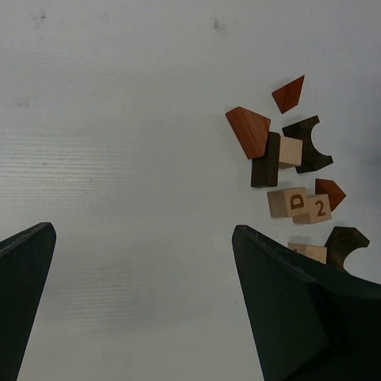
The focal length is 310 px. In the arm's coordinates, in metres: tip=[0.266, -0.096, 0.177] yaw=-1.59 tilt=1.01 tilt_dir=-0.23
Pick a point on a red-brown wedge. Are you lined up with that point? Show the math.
Red-brown wedge: pixel (248, 131)
Where the gripper would land if lowered straight down: (96, 226)
Error right in the image ≈ 0.153 m
Error up in the image ≈ 0.102 m
Image right, in the arm's axes = (cos(yaw), sin(yaw)) = (cos(-1.59), sin(-1.59)) = (-0.019, -1.000)
Image up, in the arm's axes = (-sin(yaw), cos(yaw)) = (1.000, -0.019)
Move = error right * image right + error up * image up = 0.153 * (-0.019, -1.000) + 0.102 * (1.000, -0.019) = (0.099, -0.155) m
New position = tip + move = (0.266, -0.096) + (0.099, -0.155) = (0.365, -0.251) m
Length of the move = sqrt(0.099^2 + (-0.155)^2) = 0.184 m
Lined up (within 0.02 m)? 0.184 >= 0.02, so no
